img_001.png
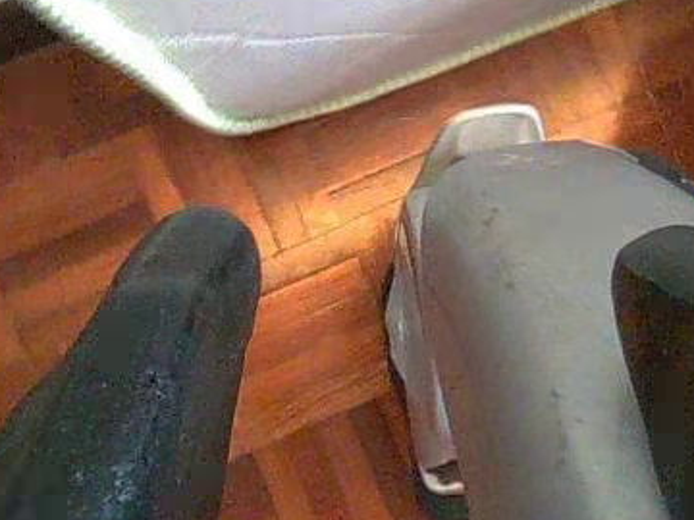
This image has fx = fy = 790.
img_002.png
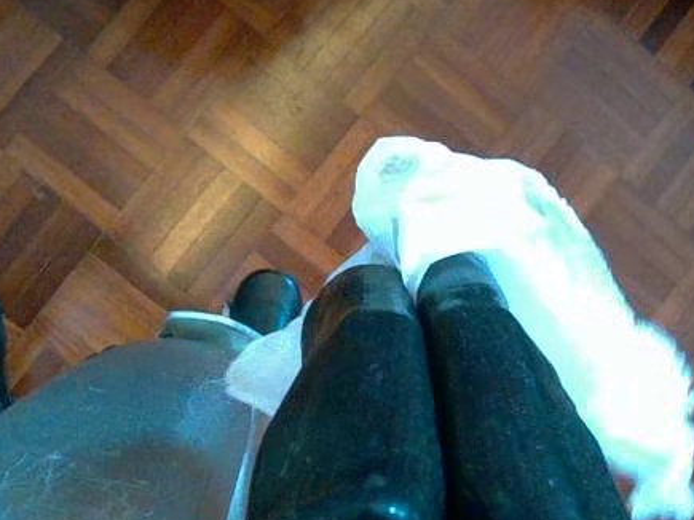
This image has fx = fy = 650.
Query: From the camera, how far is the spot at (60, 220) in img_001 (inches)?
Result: The range from the camera to the spot at (60, 220) in img_001 is 23.4 inches.
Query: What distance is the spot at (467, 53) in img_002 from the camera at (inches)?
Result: The estimated depth of the spot at (467, 53) in img_002 from the camera is 26.1 inches.
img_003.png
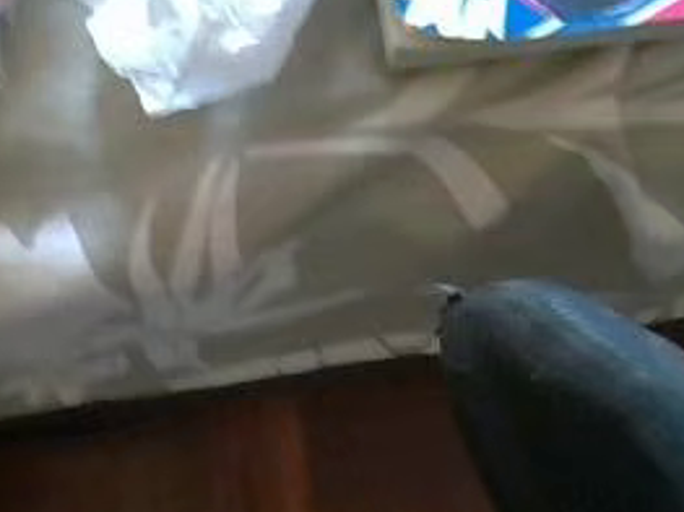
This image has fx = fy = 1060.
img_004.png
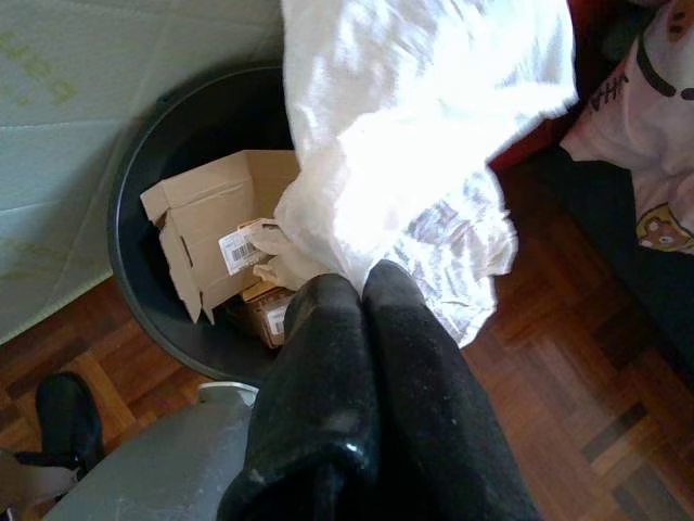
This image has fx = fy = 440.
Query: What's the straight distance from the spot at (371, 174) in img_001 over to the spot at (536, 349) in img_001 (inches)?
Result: The distance separating the spot at (371, 174) in img_001 and the spot at (536, 349) in img_001 is roughly 17.9 inches.
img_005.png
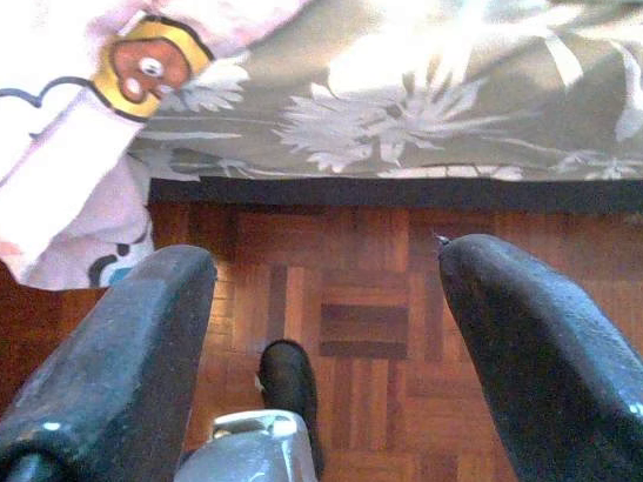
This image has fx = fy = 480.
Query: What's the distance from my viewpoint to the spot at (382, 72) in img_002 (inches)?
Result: Judging by eye, the spot at (382, 72) in img_002 is 26.1 inches from the camera.
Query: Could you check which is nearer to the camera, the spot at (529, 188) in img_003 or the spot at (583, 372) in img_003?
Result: Of the spot at (529, 188) in img_003 and the spot at (583, 372) in img_003, the shallower in depth is the spot at (583, 372) in img_003.
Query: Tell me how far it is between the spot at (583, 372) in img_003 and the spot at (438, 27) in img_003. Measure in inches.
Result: A string stretched from the spot at (583, 372) in img_003 to the spot at (438, 27) in img_003 would measure 7.8 inches.
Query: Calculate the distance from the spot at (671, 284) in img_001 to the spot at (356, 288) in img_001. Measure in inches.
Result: Going straight from the spot at (671, 284) in img_001 to the spot at (356, 288) in img_001 covers 19.6 inches.
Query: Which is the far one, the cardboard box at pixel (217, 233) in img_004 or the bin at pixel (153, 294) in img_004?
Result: Measured from the camera, the farther of the cardboard box at pixel (217, 233) in img_004 and the bin at pixel (153, 294) in img_004 is the cardboard box.
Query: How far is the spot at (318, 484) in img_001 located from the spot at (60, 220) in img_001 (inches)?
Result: The real-world distance between the spot at (318, 484) in img_001 and the spot at (60, 220) in img_001 is approximately 10.9 inches.
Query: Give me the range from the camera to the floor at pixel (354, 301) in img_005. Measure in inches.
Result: The floor at pixel (354, 301) in img_005 appears at a camera distance of 27.4 inches.
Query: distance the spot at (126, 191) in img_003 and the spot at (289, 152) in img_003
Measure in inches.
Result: Between the spot at (126, 191) in img_003 and the spot at (289, 152) in img_003, the distance is 1.9 inches.
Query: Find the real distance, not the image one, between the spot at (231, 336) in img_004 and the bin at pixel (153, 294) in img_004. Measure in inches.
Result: Measured in 3D, the distance from the spot at (231, 336) in img_004 to the bin at pixel (153, 294) in img_004 is 3.6 inches.
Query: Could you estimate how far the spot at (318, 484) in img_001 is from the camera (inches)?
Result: Measured from the camera, the spot at (318, 484) in img_001 is 23.5 inches away.
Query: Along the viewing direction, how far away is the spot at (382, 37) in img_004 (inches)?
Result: From the lens, the spot at (382, 37) in img_004 is about 4.3 inches away.
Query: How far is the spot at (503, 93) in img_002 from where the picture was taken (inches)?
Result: The camera sees the spot at (503, 93) in img_002 at a depth of 26.3 inches.
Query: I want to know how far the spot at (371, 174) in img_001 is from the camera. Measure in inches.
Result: The range from the camera to the spot at (371, 174) in img_001 is 22.6 inches.
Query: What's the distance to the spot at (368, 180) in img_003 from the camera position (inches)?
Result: The depth at the spot at (368, 180) in img_003 is 12.0 inches.
